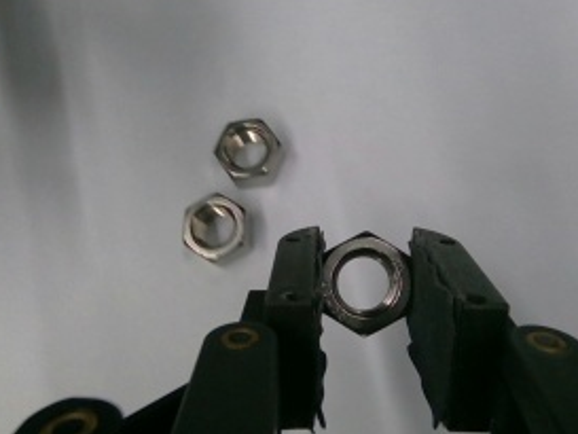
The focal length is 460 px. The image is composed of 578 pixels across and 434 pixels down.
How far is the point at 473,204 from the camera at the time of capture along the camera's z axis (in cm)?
15.8

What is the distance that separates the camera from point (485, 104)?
0.166 metres

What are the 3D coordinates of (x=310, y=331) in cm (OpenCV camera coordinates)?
(0.4, 1.8, 7.4)

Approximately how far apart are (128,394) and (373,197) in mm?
109

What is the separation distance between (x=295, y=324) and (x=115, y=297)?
0.375ft

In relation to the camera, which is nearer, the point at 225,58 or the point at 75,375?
the point at 75,375

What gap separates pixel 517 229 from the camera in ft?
0.505

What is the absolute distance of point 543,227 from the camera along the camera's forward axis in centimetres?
15.3

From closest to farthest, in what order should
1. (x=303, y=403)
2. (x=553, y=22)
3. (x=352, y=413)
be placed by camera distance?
(x=303, y=403) → (x=352, y=413) → (x=553, y=22)

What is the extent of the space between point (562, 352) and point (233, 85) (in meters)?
0.150

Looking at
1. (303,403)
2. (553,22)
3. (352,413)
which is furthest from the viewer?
(553,22)

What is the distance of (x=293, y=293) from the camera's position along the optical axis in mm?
77

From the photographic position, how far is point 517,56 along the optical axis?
0.552ft

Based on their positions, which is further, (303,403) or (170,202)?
(170,202)

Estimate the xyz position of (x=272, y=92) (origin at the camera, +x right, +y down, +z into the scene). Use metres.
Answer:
(-0.006, -0.048, 0.178)

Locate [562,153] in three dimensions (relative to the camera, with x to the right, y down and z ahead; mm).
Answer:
(97, -23, 158)

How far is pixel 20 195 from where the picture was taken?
0.600 ft

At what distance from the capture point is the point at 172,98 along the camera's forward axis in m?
0.184

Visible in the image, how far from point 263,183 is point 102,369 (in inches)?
3.40

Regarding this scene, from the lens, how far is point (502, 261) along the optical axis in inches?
5.99

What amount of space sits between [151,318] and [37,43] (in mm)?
125

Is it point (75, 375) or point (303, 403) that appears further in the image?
point (75, 375)
